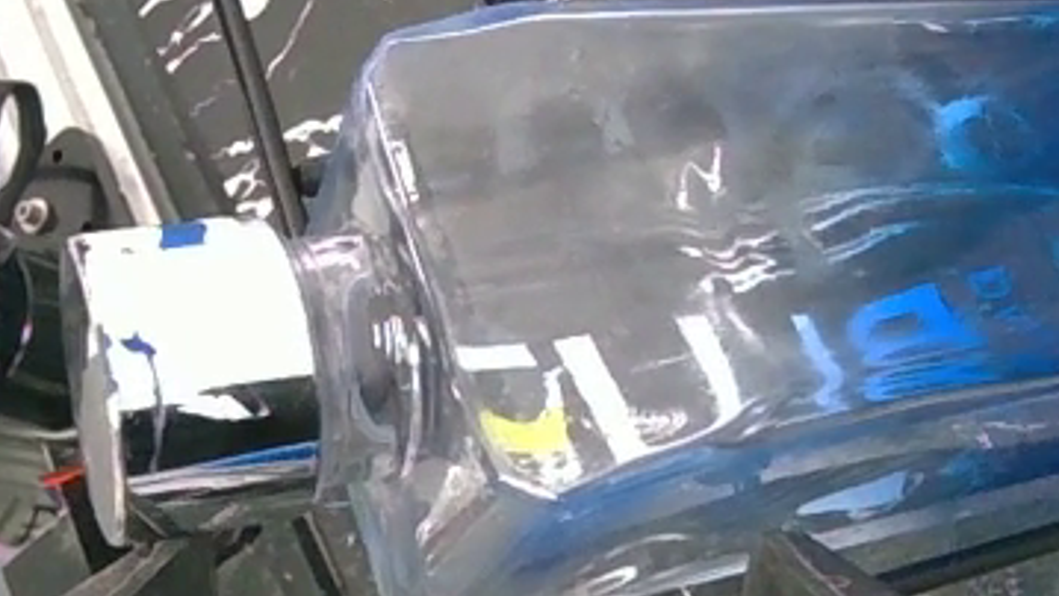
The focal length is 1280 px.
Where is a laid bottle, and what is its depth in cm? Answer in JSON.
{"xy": [747, 267], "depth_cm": 14.3}
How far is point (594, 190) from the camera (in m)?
0.140
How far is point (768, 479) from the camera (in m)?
0.145
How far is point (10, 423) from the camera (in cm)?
43.5
